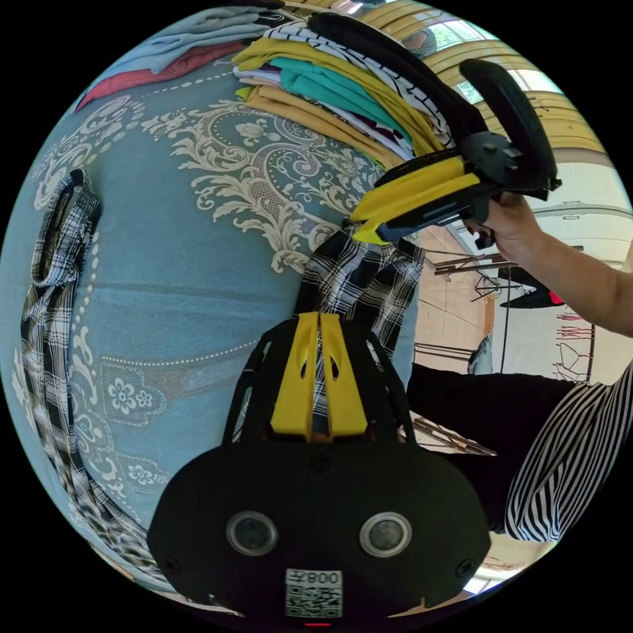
the plaid pants at (359,279) / the point at (217,338) distance (cm) = 17.8
real distance the point at (352,295) to the point at (428,303) (cm) = 156.4
sensor-to-plaid pants at (359,279) distance (cm) = 23.0
